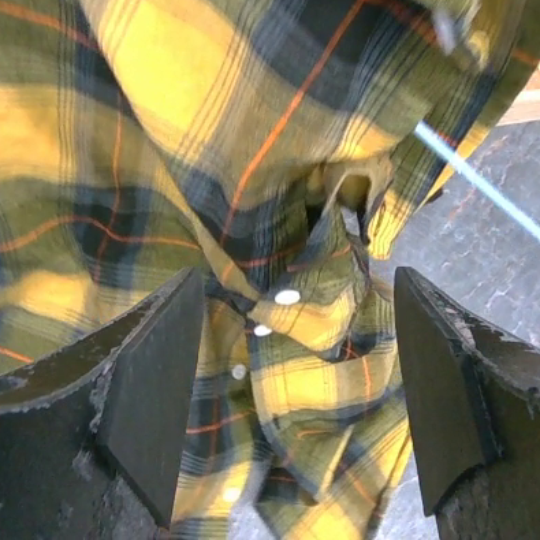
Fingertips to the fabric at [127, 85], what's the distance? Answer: 102 mm from the fingertips.
